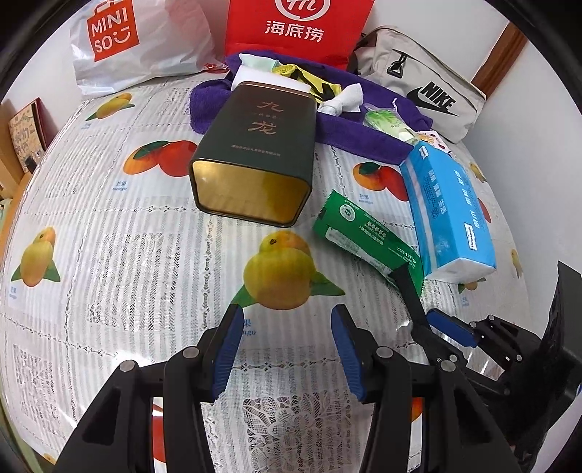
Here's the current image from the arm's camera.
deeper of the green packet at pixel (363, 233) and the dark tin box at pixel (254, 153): the green packet
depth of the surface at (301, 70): 23.7 centimetres
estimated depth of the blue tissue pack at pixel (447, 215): 16.8 centimetres
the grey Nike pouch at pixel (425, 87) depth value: 28.9 centimetres
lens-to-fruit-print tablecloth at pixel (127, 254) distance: 14.3 centimetres
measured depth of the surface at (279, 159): 12.8 centimetres
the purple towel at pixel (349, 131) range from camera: 21.6 centimetres
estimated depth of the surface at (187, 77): 25.2 centimetres
